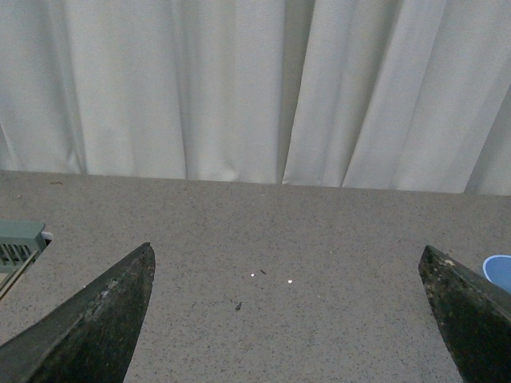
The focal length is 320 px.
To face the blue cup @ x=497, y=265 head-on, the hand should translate 27.3 centimetres to the right and 18.3 centimetres down.
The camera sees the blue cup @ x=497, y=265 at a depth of 36.6 centimetres.
